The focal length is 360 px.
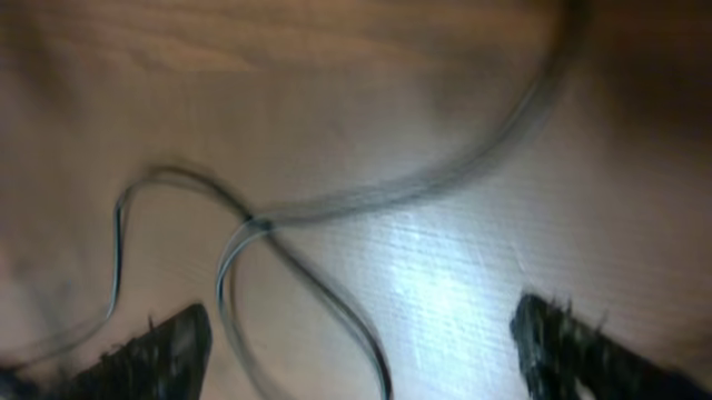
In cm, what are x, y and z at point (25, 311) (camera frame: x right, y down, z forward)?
(-39.4, 13.6, 43.0)

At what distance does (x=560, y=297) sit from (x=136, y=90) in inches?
10.65

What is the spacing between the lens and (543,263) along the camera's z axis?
0.514 ft

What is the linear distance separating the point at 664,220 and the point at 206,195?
0.235 meters

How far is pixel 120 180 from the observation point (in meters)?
0.271

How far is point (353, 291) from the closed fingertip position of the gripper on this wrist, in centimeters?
11.3

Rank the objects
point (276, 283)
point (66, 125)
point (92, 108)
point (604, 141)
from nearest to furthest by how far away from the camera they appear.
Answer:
point (604, 141) → point (276, 283) → point (92, 108) → point (66, 125)

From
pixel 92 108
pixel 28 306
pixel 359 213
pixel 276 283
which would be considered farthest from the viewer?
pixel 28 306

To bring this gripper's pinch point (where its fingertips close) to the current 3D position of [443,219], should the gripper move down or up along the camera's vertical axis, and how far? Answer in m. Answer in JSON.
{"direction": "up", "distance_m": 0.025}

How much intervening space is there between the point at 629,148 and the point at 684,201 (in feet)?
0.088

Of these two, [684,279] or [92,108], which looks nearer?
[684,279]

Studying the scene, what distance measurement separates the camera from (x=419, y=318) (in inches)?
7.56

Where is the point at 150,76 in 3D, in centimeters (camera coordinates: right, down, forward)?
(-12.7, -7.7, 22.5)

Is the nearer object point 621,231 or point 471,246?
point 621,231

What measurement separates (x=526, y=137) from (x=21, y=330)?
1.995ft

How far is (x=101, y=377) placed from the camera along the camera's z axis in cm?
6.3

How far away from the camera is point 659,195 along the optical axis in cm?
13.2

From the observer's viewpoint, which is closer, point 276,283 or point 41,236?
point 276,283

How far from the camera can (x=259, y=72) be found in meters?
0.190

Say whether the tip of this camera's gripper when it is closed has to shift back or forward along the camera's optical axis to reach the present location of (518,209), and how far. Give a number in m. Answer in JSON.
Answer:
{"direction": "forward", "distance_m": 0.059}

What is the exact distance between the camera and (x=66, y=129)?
281mm

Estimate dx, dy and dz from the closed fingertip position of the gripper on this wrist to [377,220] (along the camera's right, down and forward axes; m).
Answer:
(0.013, -0.024, 0.091)

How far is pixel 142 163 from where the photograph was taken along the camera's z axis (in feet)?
0.832

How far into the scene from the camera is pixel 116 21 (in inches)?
8.81

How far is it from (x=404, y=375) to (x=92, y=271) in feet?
0.981

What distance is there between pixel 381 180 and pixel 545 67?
0.084 m

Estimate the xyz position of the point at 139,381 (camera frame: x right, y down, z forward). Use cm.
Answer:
(-4.4, 3.8, 7.4)
